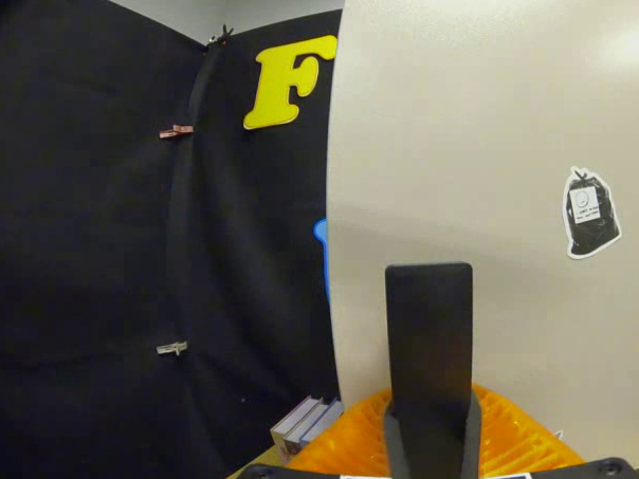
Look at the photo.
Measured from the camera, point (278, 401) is 89.3 cm away.
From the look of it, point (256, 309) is 90.6 cm from the camera.
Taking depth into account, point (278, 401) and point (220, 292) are 38.0 cm apart.
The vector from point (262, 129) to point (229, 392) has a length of 85.9 cm.
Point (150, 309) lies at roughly 86.4 cm from the camera.
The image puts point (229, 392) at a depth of 93.7 cm.
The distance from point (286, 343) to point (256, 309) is 12.6 cm.
